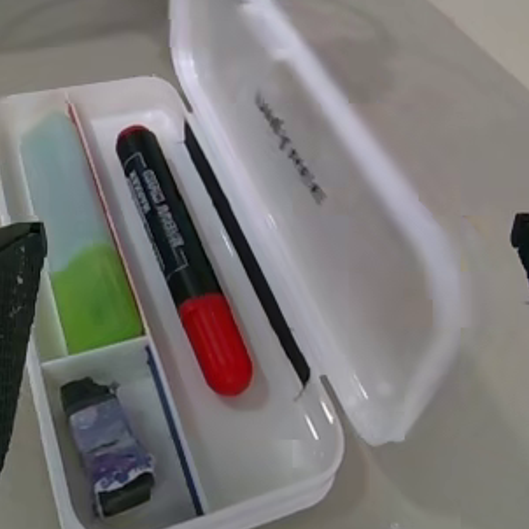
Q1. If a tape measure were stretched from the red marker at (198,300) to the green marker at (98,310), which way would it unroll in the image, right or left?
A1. Left.

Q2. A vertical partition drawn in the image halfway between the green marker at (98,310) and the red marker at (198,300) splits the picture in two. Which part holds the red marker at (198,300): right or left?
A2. Right.

